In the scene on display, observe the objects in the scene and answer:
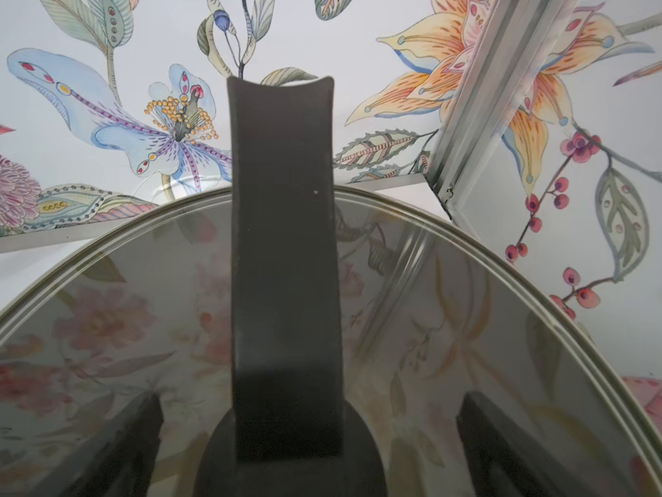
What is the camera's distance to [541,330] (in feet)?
0.574

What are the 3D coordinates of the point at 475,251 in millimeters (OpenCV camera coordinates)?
(83, 1, 193)

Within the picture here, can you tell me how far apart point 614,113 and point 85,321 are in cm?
36.0

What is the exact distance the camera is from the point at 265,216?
94 mm

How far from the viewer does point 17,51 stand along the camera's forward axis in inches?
8.05

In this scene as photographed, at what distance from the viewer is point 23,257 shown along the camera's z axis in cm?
26.1

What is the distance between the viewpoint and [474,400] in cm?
9.7

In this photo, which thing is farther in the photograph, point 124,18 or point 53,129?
point 53,129

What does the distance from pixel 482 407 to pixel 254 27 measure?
267 mm

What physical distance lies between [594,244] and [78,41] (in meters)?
0.414

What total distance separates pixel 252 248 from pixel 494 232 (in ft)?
1.108

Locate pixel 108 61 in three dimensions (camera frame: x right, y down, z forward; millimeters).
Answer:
(-170, -133, 226)

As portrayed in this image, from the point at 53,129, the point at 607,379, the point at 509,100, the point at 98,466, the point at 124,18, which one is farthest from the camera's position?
the point at 509,100

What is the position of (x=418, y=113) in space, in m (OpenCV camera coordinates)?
(0.091, -0.134, 0.341)

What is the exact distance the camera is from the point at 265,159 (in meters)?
0.099

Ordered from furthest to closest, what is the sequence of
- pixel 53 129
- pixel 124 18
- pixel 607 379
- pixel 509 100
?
1. pixel 509 100
2. pixel 53 129
3. pixel 124 18
4. pixel 607 379

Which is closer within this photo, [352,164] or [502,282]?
[502,282]

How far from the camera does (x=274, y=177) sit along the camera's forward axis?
0.320 ft

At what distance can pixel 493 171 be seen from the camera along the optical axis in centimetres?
34.9

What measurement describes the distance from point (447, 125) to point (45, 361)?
0.387 m

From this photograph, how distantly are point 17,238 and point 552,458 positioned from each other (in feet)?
1.349

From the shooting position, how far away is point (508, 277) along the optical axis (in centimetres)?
18.5

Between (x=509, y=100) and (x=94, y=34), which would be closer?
(x=94, y=34)
